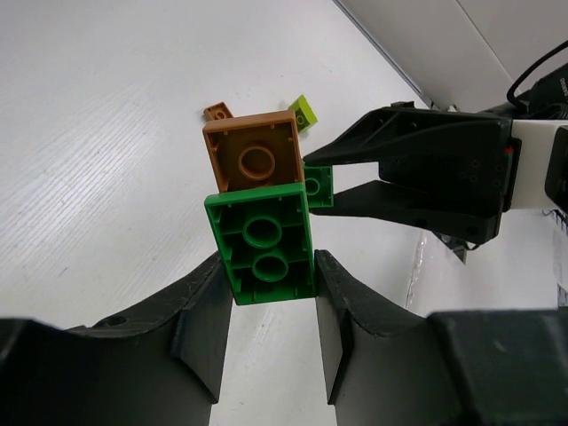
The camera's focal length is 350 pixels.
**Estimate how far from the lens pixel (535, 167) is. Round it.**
21 centimetres

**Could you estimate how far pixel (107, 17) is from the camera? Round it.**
42 centimetres

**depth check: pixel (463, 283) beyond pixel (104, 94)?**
yep

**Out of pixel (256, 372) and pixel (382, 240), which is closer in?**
pixel (256, 372)

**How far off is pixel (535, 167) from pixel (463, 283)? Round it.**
53 centimetres

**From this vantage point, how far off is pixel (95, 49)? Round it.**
40 centimetres

